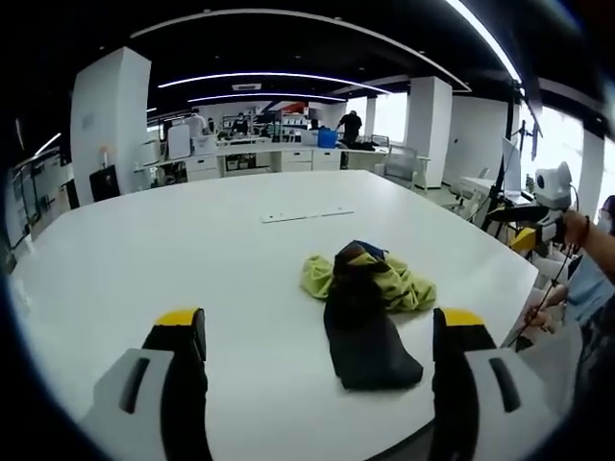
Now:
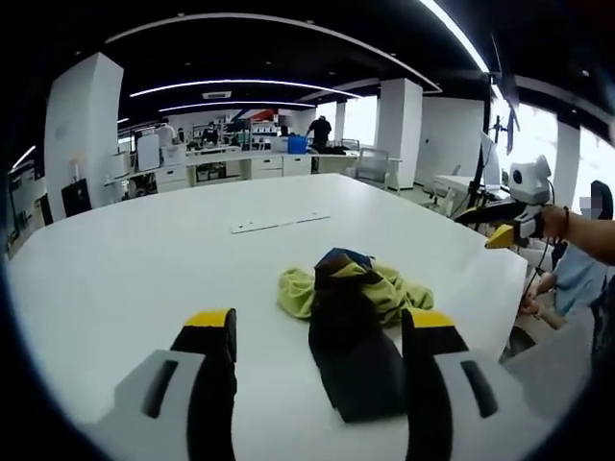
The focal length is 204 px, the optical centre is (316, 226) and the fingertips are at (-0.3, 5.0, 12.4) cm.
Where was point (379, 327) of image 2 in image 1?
[384, 312]
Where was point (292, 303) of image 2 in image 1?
[313, 284]
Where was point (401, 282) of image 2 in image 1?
[408, 274]
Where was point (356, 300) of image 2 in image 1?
[368, 286]
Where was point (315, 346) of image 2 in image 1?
[329, 323]
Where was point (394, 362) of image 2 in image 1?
[395, 343]
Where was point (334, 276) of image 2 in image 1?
[350, 263]
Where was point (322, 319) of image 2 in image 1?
[337, 300]
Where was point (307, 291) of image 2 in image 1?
[327, 275]
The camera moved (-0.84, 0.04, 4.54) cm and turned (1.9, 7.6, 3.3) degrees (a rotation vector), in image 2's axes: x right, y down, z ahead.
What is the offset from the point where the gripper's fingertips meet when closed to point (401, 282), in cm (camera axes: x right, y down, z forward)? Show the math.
Match in image 1: (408, 274)
Lens distortion: too large to triangulate
Estimated depth ≈ 26.8 cm
Right of the camera ≈ 12.2 cm
Down from the camera ≈ 8.1 cm
From the fingertips = (right, down, depth) − fingertips = (12.2, 8.1, 26.8) − (-0.3, 5.0, 12.4) = (12.5, 3.1, 14.4) cm
Between the fingers? no
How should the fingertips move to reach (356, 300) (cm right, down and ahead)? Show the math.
Match in image 1: (368, 286)
Lens distortion: small
Without the rotation = (368, 286) rotated by (-1.9, -7.6, -3.3) degrees = (344, 289)
Parallax in x = 344 − 356 = -12 px
Pixels from centre = 344 − 316 = 28 px
Depth = (focal length × move right − pixels from centre × move ahead) ÷ parallax = (204 × (-0.84) − 28 × 4.54) ÷ (-12) = (-171.36 − 127.12) ÷ (-12) = -298.48 ÷ (-12) = 24.9 cm
Right of the camera ≈ 5.2 cm
Down from the camera ≈ 9.6 cm
From the fingertips = (right, down, depth) − fingertips = (5.2, 9.6, 24.9) − (-0.3, 5.0, 12.4) = (5.5, 4.6, 12.5) cm
Between the fingers? no
